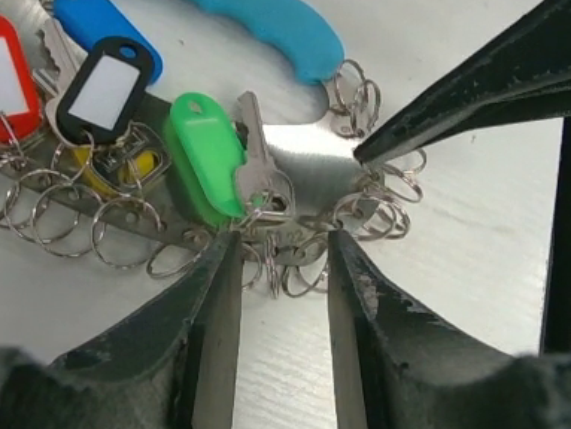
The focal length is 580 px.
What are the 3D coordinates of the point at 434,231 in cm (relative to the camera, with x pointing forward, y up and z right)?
(22.5, -0.6, 5.8)

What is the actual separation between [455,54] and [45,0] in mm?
178

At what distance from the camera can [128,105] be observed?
0.622ft

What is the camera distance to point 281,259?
19.9 centimetres

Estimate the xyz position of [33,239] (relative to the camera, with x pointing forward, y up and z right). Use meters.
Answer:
(0.176, -0.007, -0.076)

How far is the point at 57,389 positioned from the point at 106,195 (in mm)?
152

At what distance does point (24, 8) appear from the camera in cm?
20.0

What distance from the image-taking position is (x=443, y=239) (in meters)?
0.23

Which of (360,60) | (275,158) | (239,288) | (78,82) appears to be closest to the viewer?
(239,288)

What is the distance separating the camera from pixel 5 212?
0.575ft

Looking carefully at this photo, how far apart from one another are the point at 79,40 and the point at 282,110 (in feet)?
0.26

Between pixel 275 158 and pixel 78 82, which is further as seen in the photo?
pixel 275 158

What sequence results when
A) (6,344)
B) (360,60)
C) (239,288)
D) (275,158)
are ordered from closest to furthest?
1. (239,288)
2. (6,344)
3. (275,158)
4. (360,60)

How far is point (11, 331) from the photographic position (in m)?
0.17

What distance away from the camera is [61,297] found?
175 mm

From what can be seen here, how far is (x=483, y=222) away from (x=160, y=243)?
12.9cm

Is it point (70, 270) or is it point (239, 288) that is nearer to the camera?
point (239, 288)

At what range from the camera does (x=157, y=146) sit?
0.640 feet

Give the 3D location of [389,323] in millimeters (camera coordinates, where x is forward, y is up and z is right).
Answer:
(88, -16, 16)

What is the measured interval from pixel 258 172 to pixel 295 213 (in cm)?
2.0

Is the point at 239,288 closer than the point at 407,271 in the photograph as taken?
Yes

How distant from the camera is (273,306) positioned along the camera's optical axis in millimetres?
194

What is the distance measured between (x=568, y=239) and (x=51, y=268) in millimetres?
203
